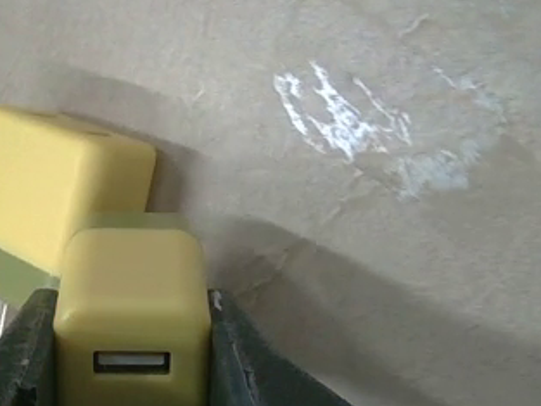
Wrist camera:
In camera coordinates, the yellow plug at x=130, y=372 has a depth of 12 cm.
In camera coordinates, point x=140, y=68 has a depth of 18 cm.
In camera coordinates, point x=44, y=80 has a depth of 20 cm.
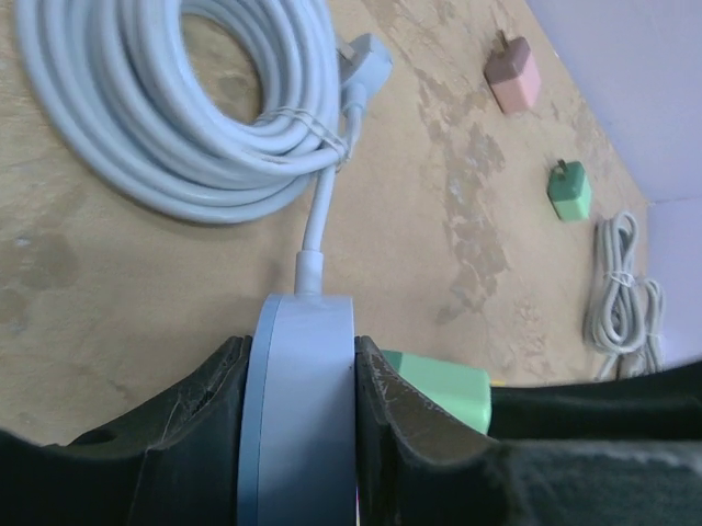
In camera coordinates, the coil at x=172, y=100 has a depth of 14 cm.
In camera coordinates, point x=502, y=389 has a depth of 18 cm.
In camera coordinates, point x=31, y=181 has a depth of 14 cm.
